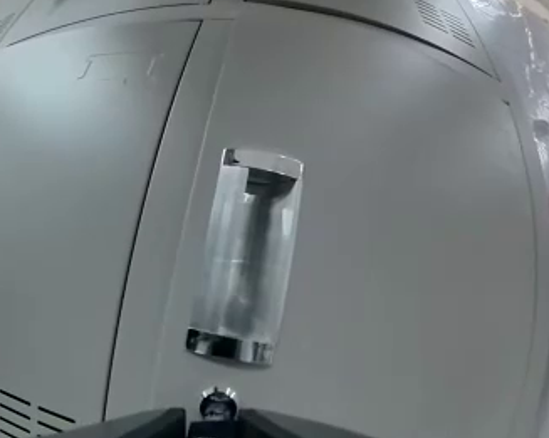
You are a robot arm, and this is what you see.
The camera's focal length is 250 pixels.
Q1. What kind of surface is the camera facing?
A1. It is facing smooth grey doors that look like part of a metal locker or cabinet.

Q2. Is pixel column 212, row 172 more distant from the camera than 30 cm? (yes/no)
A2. No.

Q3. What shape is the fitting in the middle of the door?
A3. It is an upright, elongated rectangle with slightly curved ends.

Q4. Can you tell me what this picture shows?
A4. It shows a close view of grey metal locker or cabinet doors, one with a clear and shiny silver handle or label holder, and dark gripper parts at the bottom edge.

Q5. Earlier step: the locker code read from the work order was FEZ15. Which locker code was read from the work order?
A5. The locker code was FEZ15.

